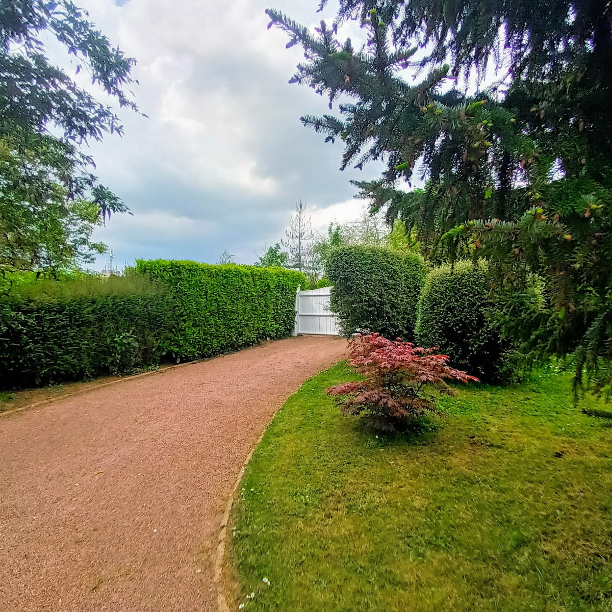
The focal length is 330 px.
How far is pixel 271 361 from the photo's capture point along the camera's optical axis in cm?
737

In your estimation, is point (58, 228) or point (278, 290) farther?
point (278, 290)

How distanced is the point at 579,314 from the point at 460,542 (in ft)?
4.89

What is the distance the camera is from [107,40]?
605 centimetres

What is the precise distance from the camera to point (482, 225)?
126 cm

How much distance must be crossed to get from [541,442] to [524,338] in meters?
1.59

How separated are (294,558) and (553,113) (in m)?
2.71

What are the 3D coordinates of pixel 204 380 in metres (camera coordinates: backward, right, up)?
(-6.05, -1.88, -1.37)

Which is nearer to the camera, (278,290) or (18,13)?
(18,13)

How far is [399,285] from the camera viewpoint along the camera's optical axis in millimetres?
6617

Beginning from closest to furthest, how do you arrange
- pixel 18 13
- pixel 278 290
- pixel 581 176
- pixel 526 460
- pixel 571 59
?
pixel 581 176 < pixel 571 59 < pixel 526 460 < pixel 18 13 < pixel 278 290

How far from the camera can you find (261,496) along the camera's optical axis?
2576 mm

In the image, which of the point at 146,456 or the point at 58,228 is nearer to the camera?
the point at 146,456

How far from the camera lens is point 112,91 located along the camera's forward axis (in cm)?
646

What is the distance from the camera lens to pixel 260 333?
963cm

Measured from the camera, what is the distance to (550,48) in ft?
5.45

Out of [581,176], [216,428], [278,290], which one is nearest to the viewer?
[581,176]

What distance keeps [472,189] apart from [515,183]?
182 millimetres

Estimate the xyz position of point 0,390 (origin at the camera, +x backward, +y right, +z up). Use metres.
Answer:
(-5.34, -4.97, -1.38)

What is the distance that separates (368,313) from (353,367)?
2.31 m

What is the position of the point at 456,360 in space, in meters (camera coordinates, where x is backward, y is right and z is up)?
(-4.79, 2.20, -0.80)

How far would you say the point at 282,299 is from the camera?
10484mm

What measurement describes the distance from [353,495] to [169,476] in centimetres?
173
